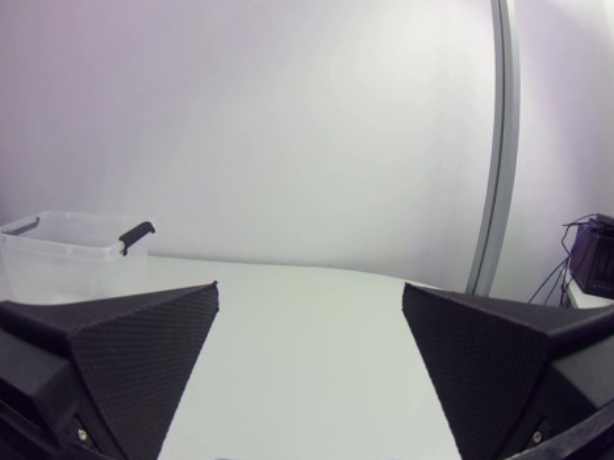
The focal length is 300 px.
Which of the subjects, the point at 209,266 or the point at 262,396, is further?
the point at 209,266

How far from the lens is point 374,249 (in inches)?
34.00

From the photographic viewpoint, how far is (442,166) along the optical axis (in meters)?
0.822

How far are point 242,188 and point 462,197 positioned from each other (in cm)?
66.9

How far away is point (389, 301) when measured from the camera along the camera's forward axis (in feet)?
2.124

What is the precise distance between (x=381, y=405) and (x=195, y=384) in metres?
0.249

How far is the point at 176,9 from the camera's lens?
1.990 ft

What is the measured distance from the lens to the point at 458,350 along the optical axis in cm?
6.7

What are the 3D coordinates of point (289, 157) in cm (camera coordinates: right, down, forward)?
(-4.5, -19.0, 76.5)

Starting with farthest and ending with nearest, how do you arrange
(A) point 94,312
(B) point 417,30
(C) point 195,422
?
(B) point 417,30 > (C) point 195,422 > (A) point 94,312

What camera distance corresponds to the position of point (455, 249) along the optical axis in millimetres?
902

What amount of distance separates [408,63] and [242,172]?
0.564m

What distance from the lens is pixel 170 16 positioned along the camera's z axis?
610mm

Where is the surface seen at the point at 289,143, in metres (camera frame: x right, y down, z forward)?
(-0.045, -0.224, 0.756)

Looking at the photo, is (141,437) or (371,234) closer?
(141,437)

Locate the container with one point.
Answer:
[65, 243]

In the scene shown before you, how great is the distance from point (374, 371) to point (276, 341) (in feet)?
0.546

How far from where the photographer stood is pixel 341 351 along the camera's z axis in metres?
0.459
